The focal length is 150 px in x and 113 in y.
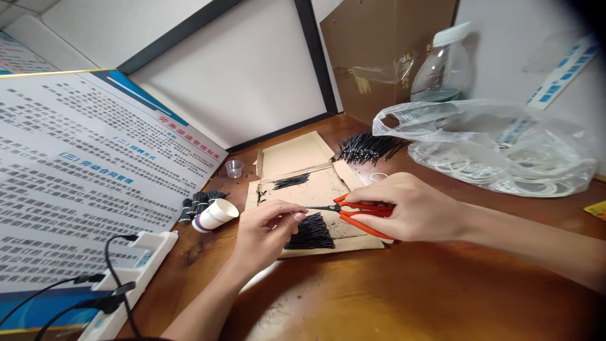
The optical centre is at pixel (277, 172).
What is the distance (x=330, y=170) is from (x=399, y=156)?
146mm

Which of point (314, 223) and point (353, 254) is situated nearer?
point (353, 254)

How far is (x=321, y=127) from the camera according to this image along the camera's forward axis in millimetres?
657

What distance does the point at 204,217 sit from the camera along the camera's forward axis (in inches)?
13.25

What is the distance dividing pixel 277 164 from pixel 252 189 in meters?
0.13

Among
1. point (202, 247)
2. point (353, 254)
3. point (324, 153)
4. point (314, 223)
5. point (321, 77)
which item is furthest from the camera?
point (321, 77)

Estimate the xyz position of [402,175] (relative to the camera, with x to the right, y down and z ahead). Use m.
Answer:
(0.123, 0.004, 0.150)

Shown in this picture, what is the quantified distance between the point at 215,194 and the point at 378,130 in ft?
1.43

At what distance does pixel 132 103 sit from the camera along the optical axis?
467 millimetres

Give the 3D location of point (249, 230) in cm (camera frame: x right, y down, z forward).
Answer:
(-3.0, 8.7, 17.2)

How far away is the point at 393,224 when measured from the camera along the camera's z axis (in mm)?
141

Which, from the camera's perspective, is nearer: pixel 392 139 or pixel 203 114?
pixel 392 139

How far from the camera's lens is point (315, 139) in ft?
1.68

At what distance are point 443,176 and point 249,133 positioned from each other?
633 mm

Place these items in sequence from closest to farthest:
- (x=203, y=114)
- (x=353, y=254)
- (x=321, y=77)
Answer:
1. (x=353, y=254)
2. (x=321, y=77)
3. (x=203, y=114)

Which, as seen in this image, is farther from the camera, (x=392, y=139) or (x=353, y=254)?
(x=392, y=139)

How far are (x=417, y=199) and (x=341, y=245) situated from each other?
0.491ft

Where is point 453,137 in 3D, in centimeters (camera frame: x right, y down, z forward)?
(25.0, -6.6, 21.7)

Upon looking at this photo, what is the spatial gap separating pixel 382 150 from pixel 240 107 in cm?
54.0

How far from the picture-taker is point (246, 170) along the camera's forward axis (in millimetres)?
531

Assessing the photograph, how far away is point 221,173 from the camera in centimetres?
60.3

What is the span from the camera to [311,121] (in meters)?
0.65

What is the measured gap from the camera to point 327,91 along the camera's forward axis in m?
0.57
